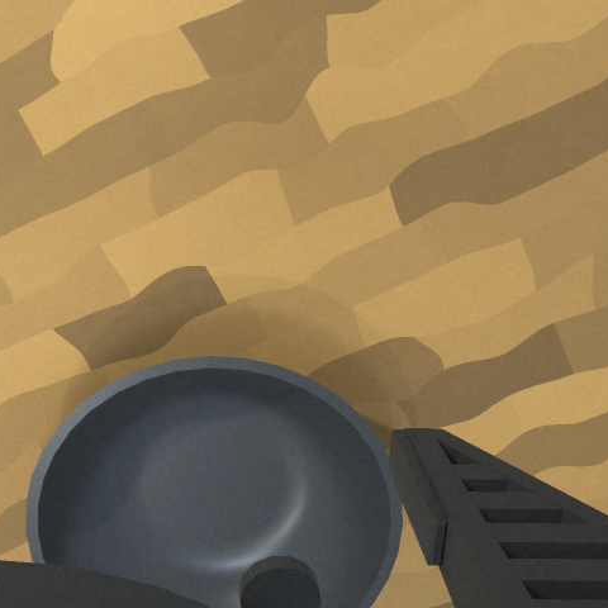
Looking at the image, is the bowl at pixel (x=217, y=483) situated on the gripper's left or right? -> Right
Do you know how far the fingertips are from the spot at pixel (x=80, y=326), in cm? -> 11.6 cm
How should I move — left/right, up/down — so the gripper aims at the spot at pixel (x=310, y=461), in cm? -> 4.5 cm to the right, then 6.5 cm down
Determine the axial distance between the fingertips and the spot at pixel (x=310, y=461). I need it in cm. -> 10.5 cm
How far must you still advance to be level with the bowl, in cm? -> 10.7 cm
